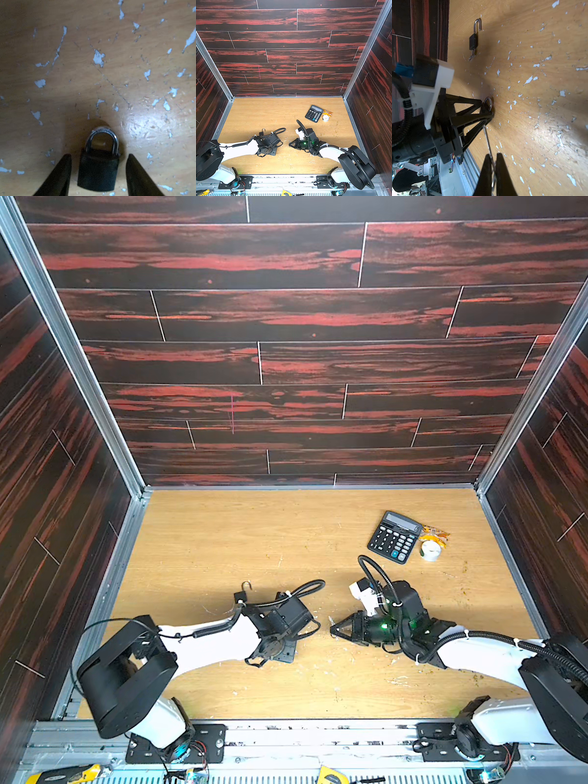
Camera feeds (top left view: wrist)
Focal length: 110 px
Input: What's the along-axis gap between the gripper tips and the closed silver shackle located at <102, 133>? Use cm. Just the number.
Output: 1.3
